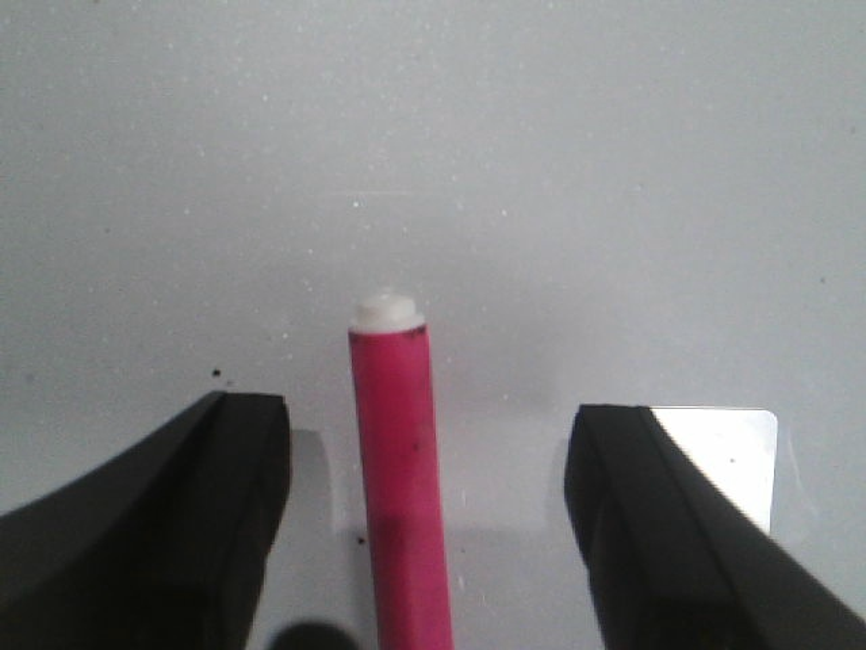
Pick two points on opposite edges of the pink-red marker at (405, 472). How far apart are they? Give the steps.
Real span ~ 1.6 cm
Endpoints: (363, 476), (438, 470)
Apparent span = sqrt((438 - 363)**2 + (476 - 470)**2) = 75 px
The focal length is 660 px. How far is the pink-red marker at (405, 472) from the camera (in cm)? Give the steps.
Distance = focal length * real span / apparent span = 660 * 1.6 / 75 = 14.1 cm
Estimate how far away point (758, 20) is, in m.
0.139
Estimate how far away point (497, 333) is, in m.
0.143
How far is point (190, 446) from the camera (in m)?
0.093
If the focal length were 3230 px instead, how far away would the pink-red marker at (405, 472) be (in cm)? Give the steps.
Distance = focal length * real span / apparent span = 3230 * 1.6 / 75 = 68.9 cm
